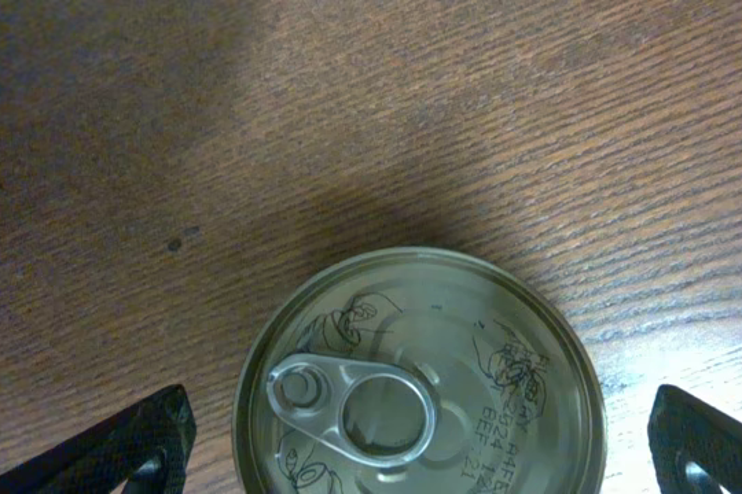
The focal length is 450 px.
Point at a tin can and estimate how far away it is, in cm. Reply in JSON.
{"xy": [419, 390], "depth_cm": 9.3}
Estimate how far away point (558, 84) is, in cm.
12.5
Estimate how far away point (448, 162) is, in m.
0.126
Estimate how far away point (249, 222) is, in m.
0.128
